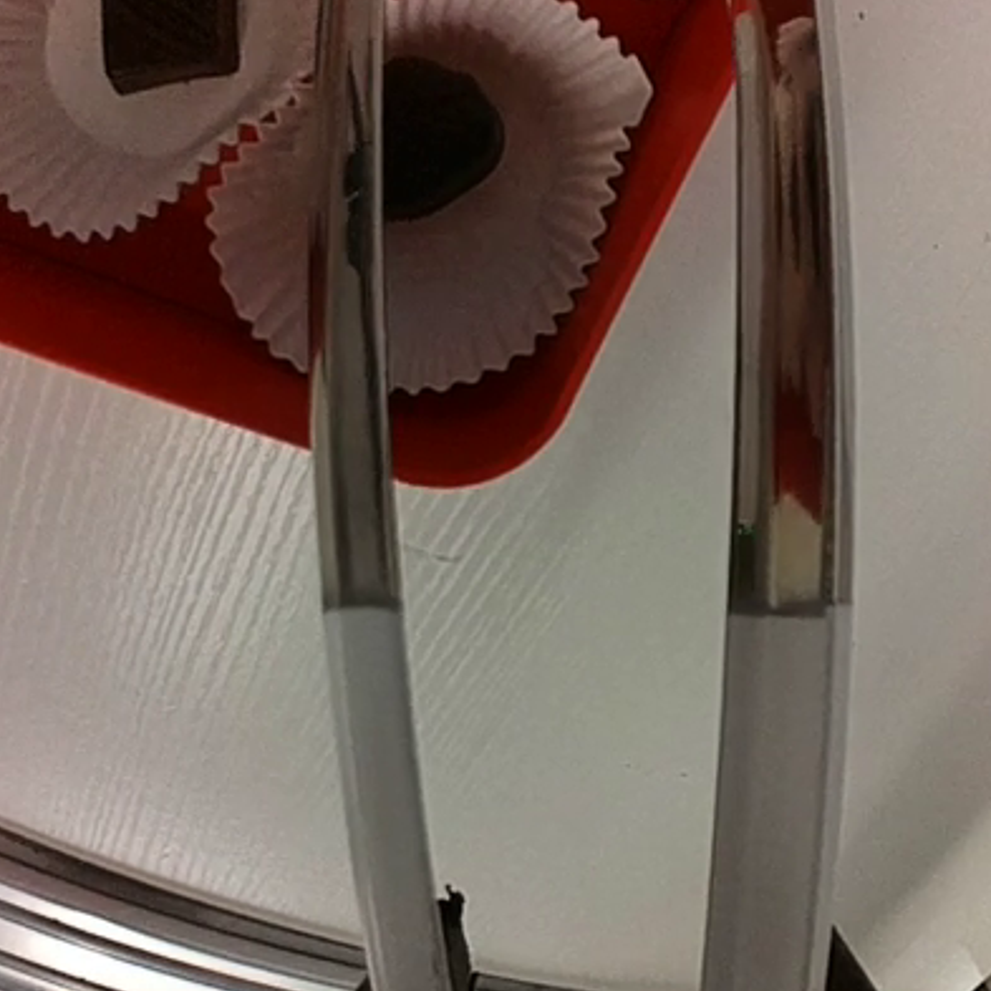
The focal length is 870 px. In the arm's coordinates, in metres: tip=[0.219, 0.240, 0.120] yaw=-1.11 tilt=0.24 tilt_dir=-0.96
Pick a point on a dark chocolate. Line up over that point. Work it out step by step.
Dark chocolate: pixel (167, 3)
Spot straight below the gripper: (479, 507)
Error right in the picture: about -0.055 m
Error up in the picture: about 0.117 m
Picture right, in the arm's axes = (cos(yaw), sin(yaw)) = (cos(-1.11), sin(-1.11)) = (0.445, -0.896)
Picture up, in the arm's axes = (-sin(yaw), cos(yaw)) = (0.896, 0.445)
Move = error right * picture right + error up * picture up = -0.055 * (0.445, -0.896) + 0.117 * (0.896, 0.445) = (0.080, 0.101) m
Goal = tip + move = (0.219, 0.240) + (0.080, 0.101) = (0.299, 0.341) m
Distance to move = sqrt(0.080^2 + 0.101^2) = 0.129 m
Lined up to begin with (within 0.02 m)? 0.129 >= 0.02, so no
